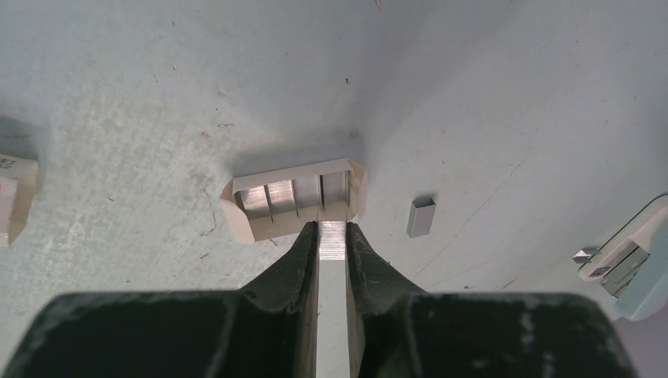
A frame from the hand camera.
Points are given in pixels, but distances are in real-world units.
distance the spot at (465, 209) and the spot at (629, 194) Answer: 0.148 m
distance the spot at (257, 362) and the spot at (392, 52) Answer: 0.122 m
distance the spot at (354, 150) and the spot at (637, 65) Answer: 0.152 m
